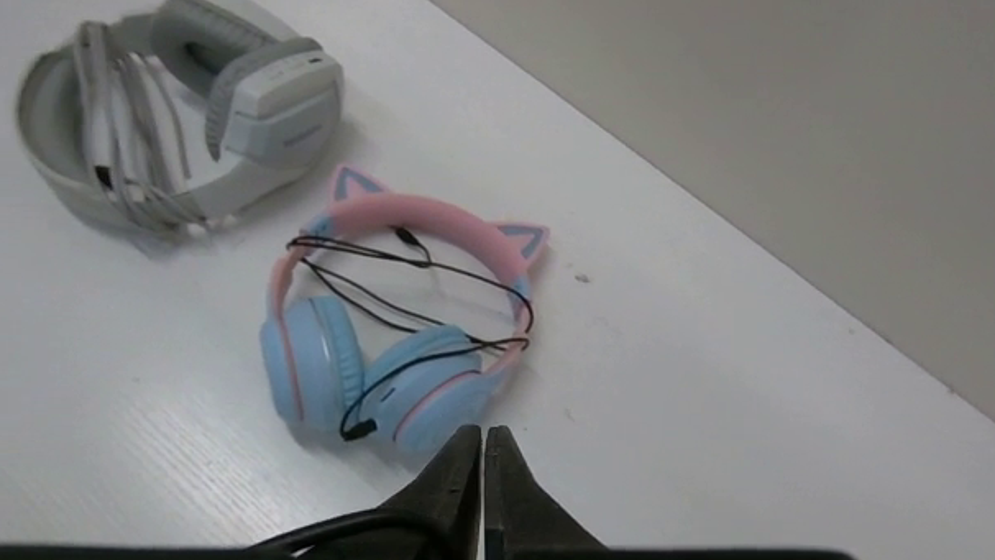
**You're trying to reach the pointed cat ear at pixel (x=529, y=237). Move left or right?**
Right.

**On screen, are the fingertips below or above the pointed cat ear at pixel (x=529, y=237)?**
Below.

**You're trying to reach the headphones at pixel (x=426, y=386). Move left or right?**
Left.

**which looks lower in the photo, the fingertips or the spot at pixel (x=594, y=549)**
The spot at pixel (x=594, y=549).

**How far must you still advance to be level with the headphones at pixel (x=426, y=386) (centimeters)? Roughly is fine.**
~15 centimeters.

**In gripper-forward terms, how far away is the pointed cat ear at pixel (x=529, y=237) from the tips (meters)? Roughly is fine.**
~0.31 meters.

